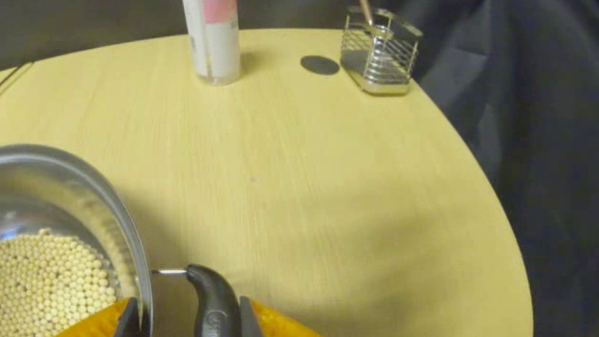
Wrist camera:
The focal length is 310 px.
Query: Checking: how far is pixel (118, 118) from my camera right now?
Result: Around 11.9 in
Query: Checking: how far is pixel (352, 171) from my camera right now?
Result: Around 11.5 in
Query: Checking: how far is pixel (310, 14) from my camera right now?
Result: Around 19.3 in
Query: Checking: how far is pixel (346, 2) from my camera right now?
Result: Around 18.8 in
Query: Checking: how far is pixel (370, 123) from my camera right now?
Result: Around 13.7 in
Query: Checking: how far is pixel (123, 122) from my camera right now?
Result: Around 11.8 in
